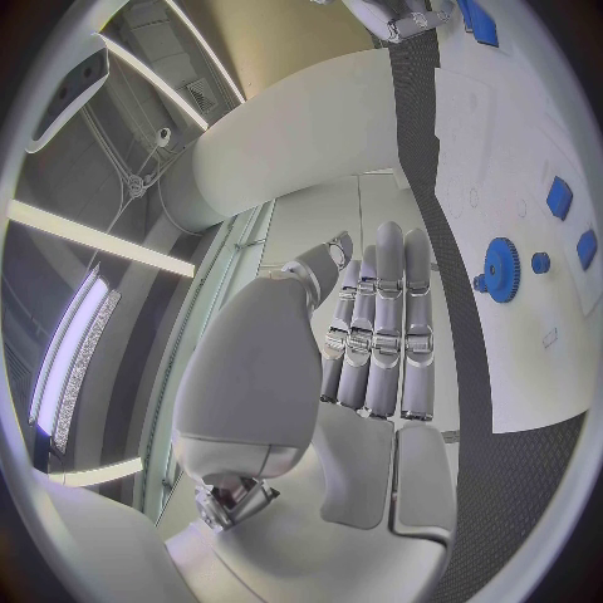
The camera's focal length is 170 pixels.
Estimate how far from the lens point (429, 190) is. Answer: Depth: 326 millimeters.
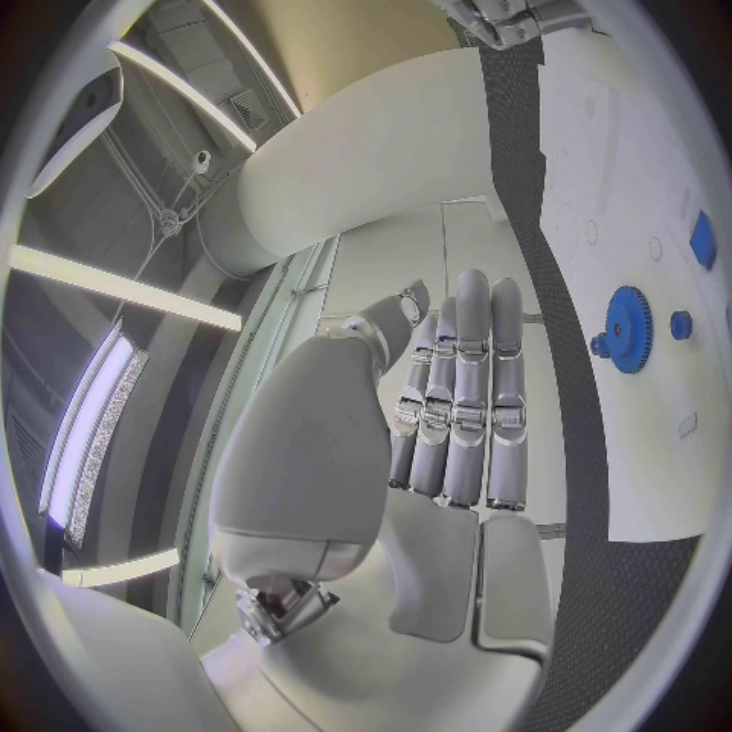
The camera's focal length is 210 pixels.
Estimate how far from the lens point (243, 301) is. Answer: Depth: 1602 millimeters.
